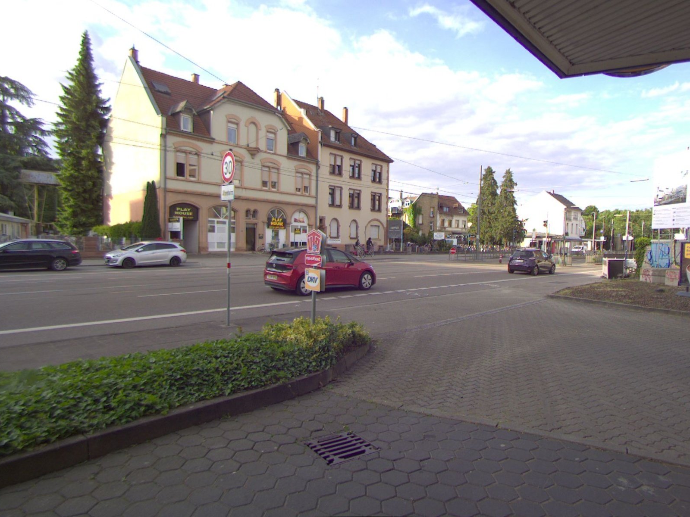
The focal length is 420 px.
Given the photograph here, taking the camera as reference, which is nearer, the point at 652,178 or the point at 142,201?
the point at 652,178

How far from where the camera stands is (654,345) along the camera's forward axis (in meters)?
6.41

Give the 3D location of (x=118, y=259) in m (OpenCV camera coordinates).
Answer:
(-12.53, 0.07, 24.36)

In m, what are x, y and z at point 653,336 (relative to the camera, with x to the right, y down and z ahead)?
(5.37, 1.30, 7.08)

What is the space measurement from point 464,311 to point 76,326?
336 inches

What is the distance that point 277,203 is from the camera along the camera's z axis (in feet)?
136

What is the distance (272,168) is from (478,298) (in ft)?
104

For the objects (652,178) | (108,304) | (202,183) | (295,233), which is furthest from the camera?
(295,233)

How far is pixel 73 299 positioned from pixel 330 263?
24.0 feet

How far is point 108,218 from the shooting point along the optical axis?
40605 millimetres

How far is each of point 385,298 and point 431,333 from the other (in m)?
5.30

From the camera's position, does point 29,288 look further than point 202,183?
No

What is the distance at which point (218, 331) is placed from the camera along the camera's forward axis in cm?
785

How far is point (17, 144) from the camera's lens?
2802 inches

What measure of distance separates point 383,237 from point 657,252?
116ft

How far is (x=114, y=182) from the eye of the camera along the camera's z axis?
3953 centimetres

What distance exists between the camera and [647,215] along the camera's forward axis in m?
18.6

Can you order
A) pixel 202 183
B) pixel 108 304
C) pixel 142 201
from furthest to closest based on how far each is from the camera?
1. pixel 202 183
2. pixel 142 201
3. pixel 108 304

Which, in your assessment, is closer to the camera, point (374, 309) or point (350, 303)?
point (374, 309)

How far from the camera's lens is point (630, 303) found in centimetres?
1040

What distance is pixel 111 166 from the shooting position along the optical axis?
39.9 meters

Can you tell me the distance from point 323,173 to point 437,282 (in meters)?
30.2

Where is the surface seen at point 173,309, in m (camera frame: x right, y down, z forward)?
(-4.14, 1.20, 10.53)
